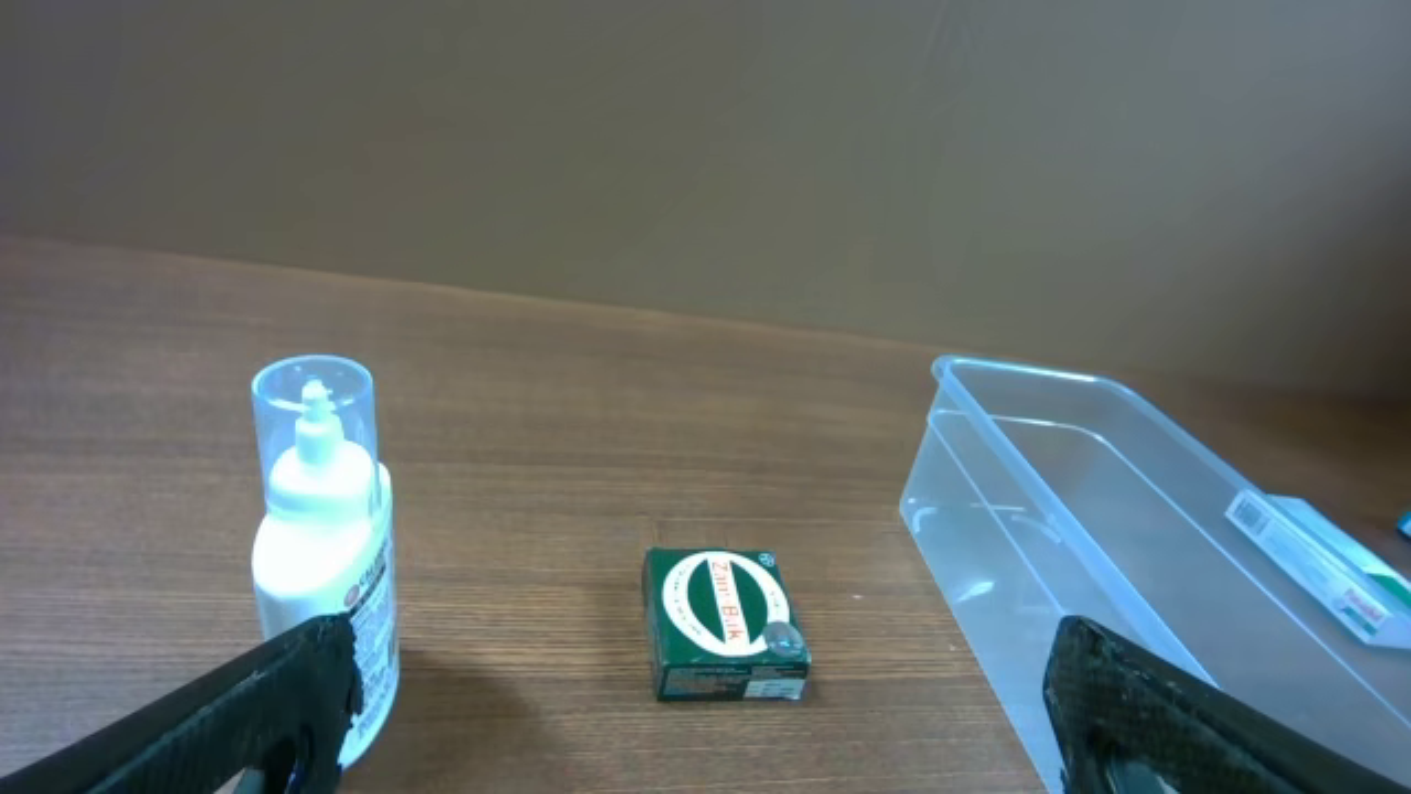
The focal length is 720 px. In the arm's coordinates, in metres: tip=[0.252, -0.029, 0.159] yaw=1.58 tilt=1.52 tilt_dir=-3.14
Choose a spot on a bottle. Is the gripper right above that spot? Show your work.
Bottle: pixel (325, 550)
Spot straight below the gripper: below the image
Error right in the image ≈ -0.096 m
Error up in the image ≈ 0.084 m
Image right, in the arm's axes = (cos(yaw), sin(yaw)) = (cos(1.58), sin(1.58)) = (-0.009, 1.000)
Image up, in the arm's axes = (-sin(yaw), cos(yaw)) = (-1.000, -0.009)
Move = error right × image right + error up × image up = -0.096 × (-0.009, 1.000) + 0.084 × (-1.000, -0.009) = (-0.083, -0.097) m
New position = tip + move = (0.252, -0.029) + (-0.083, -0.097) = (0.169, -0.126) m
Length of the move = √((-0.083)² + (-0.097)²) = 0.128 m
Lined up (within 0.02 m)? 0.128 ≥ 0.02, so no
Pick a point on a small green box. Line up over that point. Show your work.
Small green box: pixel (722, 627)
Spot straight below the gripper: below the image
Error right in the image ≈ 0.025 m
Error up in the image ≈ 0.145 m
Image right, in the arm's axes = (cos(yaw), sin(yaw)) = (cos(1.58), sin(1.58)) = (-0.009, 1.000)
Image up, in the arm's axes = (-sin(yaw), cos(yaw)) = (-1.000, -0.009)
Move = error right × image right + error up × image up = 0.025 × (-0.009, 1.000) + 0.145 × (-1.000, -0.009) = (-0.145, 0.024) m
New position = tip + move = (0.252, -0.029) + (-0.145, 0.024) = (0.107, -0.005) m
Length of the move = √((-0.145)² + 0.024²) = 0.147 m
Lined up before moving (within 0.02 m)? 0.147 ≥ 0.02, so no
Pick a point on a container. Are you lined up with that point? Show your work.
Container: pixel (1105, 481)
Spot straight below the gripper: below the image
Error right in the image ≈ 0.260 m
Error up in the image ≈ 0.284 m
Image right, in the arm's axes = (cos(yaw), sin(yaw)) = (cos(1.58), sin(1.58)) = (-0.009, 1.000)
Image up, in the arm's axes = (-sin(yaw), cos(yaw)) = (-1.000, -0.009)
Move = error right × image right + error up × image up = 0.260 × (-0.009, 1.000) + 0.284 × (-1.000, -0.009) = (-0.286, 0.257) m
New position = tip + move = (0.252, -0.029) + (-0.286, 0.257) = (-0.034, 0.228) m
Length of the move = √((-0.286)² + 0.257²) = 0.385 m
Lined up (within 0.02 m)? 0.385 ≥ 0.02, so no
